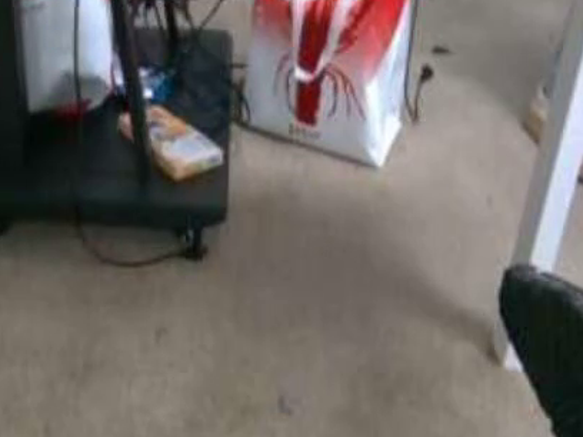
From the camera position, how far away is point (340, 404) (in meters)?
0.875

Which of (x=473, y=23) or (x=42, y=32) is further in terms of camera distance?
(x=473, y=23)

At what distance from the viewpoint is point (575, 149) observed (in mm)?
854

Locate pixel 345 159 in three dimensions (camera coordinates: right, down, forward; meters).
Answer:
(0.096, -0.083, 1.387)

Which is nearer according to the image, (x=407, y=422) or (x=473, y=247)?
(x=407, y=422)

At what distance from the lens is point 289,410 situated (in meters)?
0.854

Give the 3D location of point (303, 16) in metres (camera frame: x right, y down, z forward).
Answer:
(0.017, -0.273, 1.296)

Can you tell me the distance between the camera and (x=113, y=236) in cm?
109.0

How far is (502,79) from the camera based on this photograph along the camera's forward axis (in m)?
1.794

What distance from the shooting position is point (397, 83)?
4.631ft

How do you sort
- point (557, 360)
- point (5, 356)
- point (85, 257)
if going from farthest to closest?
point (85, 257), point (5, 356), point (557, 360)

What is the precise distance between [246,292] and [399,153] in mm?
515

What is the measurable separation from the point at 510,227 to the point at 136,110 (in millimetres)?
648

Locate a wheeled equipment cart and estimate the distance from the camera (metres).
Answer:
[95, 160], 1.096 metres

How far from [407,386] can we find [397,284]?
185 mm

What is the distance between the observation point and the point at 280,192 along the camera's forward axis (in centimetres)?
125.4

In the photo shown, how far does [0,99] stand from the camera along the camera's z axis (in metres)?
1.003

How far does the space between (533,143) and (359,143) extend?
399 mm
